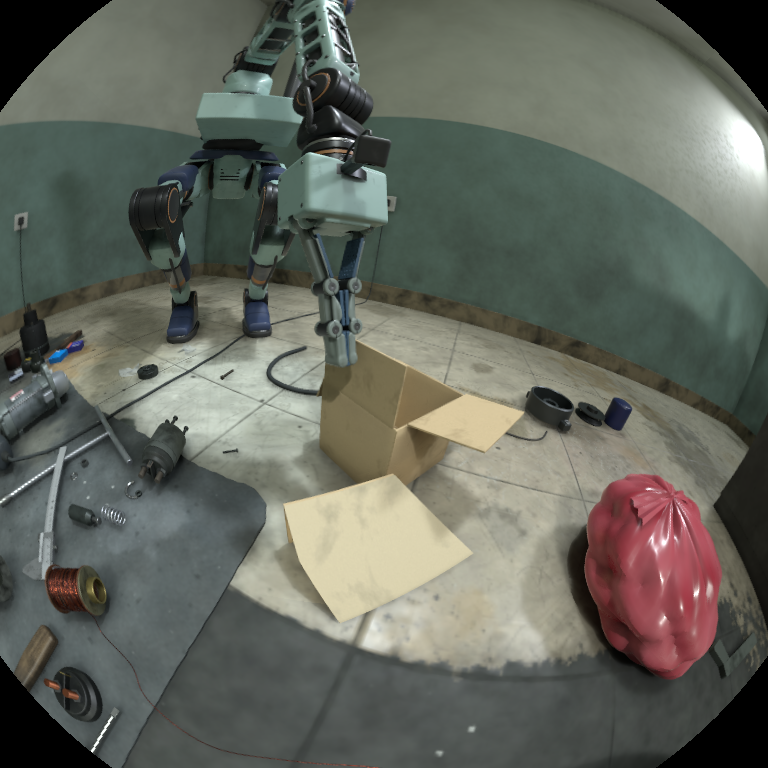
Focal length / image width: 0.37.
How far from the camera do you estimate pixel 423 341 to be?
0.989m

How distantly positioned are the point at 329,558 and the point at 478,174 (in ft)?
5.172

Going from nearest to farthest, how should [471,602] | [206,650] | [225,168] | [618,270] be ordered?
[206,650]
[471,602]
[225,168]
[618,270]

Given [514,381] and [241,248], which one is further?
[241,248]

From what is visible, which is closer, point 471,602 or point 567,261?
point 471,602

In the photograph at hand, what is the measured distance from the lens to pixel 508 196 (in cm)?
109.6

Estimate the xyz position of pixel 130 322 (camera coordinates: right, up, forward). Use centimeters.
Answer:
(-96.2, 23.3, 75.4)

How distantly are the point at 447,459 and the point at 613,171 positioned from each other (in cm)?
168.4

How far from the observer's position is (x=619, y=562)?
18.2 centimetres

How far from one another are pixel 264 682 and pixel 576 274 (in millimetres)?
1686

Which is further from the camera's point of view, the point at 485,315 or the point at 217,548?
the point at 485,315

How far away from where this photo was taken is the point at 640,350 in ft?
3.740

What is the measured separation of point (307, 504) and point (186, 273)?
727mm

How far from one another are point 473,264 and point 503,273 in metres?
0.160

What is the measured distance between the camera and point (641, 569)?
16.0 cm

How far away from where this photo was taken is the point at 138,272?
49.22 inches

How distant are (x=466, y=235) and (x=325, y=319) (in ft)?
4.244

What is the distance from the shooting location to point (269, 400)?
50.5cm

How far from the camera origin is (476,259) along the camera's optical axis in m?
1.283

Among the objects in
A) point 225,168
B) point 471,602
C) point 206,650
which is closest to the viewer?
point 206,650

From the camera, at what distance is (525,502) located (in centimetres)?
36.9

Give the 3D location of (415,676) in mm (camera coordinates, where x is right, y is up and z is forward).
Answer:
(28, -256, 152)

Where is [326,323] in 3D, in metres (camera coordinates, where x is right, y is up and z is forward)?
(-0.054, 0.056, 0.257)
